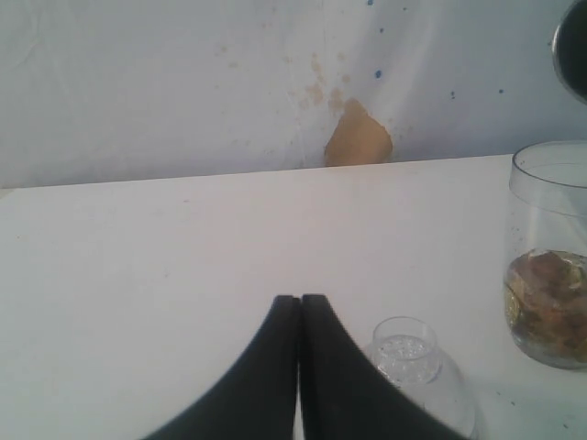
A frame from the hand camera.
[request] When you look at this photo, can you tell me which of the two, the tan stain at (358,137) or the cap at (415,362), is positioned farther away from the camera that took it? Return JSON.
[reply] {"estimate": "tan stain"}
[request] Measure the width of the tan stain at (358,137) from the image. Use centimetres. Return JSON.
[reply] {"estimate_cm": 8.1}
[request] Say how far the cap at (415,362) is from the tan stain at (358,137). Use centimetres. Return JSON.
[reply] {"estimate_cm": 45.1}
